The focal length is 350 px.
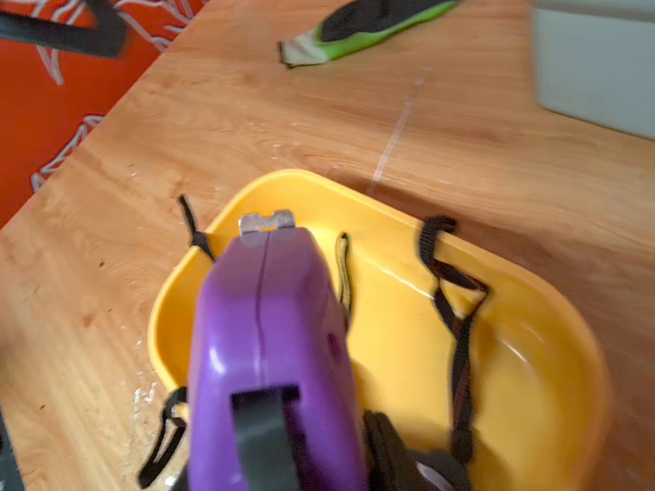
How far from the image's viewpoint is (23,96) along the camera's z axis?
0.555 meters

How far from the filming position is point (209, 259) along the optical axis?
27.2 centimetres

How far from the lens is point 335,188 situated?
24.2 centimetres

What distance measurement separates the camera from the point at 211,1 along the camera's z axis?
2.257 feet

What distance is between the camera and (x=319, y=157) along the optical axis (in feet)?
1.195

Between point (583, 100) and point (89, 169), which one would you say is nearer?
point (583, 100)

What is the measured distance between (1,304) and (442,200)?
56.1 centimetres

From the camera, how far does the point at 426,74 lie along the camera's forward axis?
36.5cm

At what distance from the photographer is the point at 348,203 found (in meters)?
0.244

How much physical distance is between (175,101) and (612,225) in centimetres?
55.7

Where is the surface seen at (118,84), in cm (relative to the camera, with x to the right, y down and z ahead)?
(-40.8, -29.4, 65.6)

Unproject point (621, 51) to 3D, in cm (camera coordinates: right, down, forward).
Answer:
(16.8, -10.4, 20.9)

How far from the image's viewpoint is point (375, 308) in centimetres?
26.4

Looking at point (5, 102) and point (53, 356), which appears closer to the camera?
point (53, 356)

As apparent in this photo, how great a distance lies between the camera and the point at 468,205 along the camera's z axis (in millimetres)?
279

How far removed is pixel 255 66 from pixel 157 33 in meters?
0.337

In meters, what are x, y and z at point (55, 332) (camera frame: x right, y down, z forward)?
(-0.306, 0.091, 0.383)

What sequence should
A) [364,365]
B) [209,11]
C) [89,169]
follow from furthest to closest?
[209,11] → [89,169] → [364,365]

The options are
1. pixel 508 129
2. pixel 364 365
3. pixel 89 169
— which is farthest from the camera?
pixel 89 169

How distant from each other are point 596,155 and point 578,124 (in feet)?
0.101

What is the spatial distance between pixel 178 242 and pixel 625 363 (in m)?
0.377

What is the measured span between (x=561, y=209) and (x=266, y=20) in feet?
1.677

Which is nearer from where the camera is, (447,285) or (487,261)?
(487,261)
